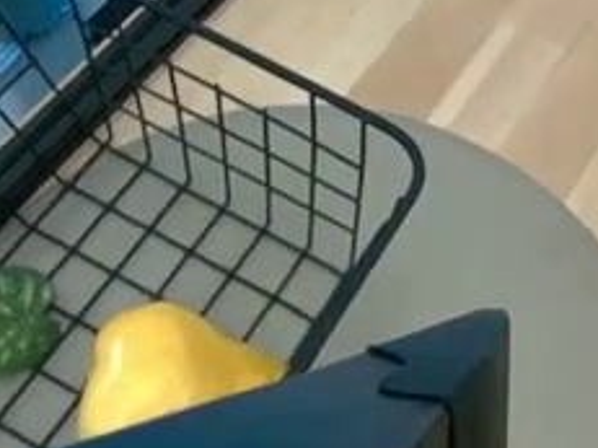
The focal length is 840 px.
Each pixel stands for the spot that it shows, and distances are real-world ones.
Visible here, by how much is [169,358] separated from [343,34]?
0.239m

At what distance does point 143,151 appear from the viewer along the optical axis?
49.1 cm

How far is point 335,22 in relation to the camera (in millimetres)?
521

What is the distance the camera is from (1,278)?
1.488ft

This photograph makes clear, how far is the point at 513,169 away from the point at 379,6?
13.8 cm

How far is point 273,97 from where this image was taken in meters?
0.501

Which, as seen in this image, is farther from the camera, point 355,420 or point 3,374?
point 3,374

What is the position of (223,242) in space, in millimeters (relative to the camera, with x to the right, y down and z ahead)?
(-37, 9, 464)

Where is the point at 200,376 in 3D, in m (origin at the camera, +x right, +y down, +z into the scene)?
(-0.038, 0.063, 0.369)

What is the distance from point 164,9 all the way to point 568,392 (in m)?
0.266

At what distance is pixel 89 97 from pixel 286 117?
0.346 ft

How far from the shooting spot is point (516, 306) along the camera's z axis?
1.433 feet

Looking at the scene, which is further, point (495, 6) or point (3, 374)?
point (495, 6)

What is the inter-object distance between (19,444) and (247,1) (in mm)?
275

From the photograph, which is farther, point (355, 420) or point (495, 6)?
point (495, 6)

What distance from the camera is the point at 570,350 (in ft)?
1.395

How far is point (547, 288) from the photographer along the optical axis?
44.0 centimetres

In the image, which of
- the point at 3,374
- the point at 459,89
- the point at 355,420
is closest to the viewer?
the point at 355,420

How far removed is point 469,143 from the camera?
47.9 centimetres

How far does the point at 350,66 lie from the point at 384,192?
8.7cm

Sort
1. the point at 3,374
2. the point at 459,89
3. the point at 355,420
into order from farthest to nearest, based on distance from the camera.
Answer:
the point at 459,89, the point at 3,374, the point at 355,420

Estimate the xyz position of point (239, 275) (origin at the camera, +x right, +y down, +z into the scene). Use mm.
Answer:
(-28, 27, 455)

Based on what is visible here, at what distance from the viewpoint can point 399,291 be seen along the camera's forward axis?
445mm
